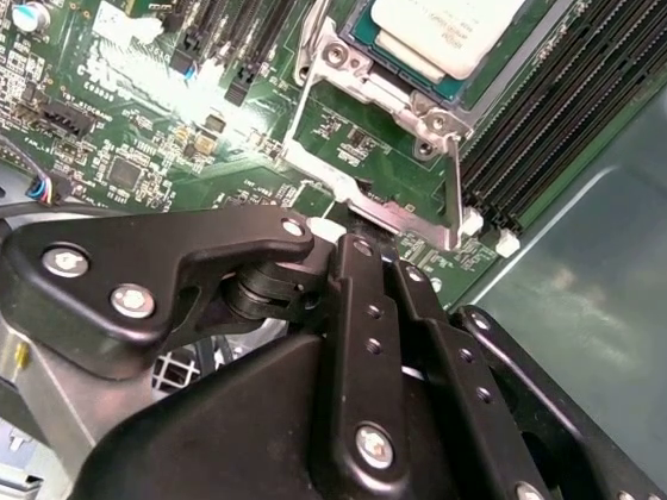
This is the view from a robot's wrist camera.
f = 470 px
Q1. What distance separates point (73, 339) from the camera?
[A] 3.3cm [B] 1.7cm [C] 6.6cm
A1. C

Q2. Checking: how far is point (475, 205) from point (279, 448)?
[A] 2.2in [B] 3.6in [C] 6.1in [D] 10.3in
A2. C

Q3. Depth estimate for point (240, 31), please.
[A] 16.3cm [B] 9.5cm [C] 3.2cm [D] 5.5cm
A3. A

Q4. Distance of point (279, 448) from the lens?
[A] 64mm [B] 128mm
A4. A

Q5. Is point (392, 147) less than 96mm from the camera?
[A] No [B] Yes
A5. A

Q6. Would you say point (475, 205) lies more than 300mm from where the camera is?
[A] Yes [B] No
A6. B

